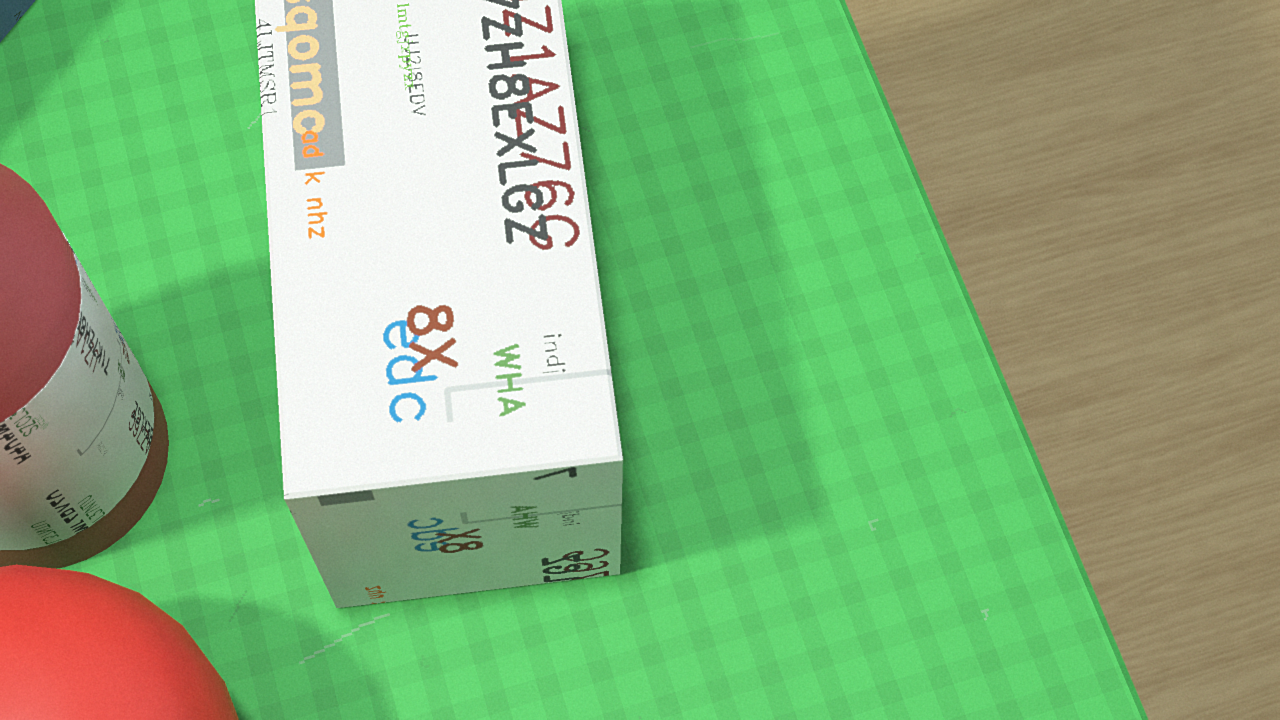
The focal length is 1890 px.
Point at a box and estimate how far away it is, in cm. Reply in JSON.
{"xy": [435, 298], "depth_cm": 34.4}
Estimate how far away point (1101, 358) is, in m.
1.382
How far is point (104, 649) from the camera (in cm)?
32.3
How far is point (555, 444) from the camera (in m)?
0.334
